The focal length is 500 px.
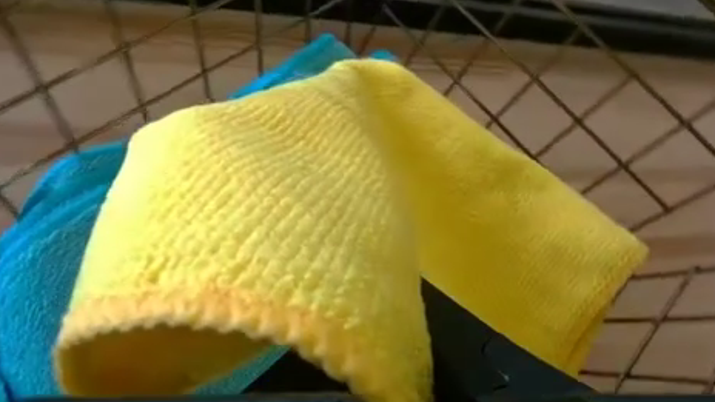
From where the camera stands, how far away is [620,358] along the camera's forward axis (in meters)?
0.245

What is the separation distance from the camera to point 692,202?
0.990 ft

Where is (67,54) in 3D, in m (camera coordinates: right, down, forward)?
(-0.134, -0.067, 0.226)

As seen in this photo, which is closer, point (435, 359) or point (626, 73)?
point (435, 359)

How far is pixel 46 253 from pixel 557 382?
0.518ft

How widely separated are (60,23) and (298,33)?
0.115 m

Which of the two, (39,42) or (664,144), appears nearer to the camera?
(39,42)

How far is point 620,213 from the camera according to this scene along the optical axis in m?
0.283

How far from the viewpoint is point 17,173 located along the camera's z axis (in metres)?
0.197

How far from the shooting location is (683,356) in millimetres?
256

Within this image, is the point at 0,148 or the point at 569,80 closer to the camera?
the point at 0,148

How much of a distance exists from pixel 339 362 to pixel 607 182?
272 millimetres

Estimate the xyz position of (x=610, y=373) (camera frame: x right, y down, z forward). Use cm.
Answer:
(12.0, 8.2, 23.7)

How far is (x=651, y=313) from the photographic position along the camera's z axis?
10.26 inches

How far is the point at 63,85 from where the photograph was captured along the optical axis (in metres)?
0.219

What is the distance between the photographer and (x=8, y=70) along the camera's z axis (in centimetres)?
21.5

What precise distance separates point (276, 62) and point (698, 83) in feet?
0.970

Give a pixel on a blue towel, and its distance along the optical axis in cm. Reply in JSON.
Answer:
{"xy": [20, 273], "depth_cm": 15.4}

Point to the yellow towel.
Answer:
(312, 204)
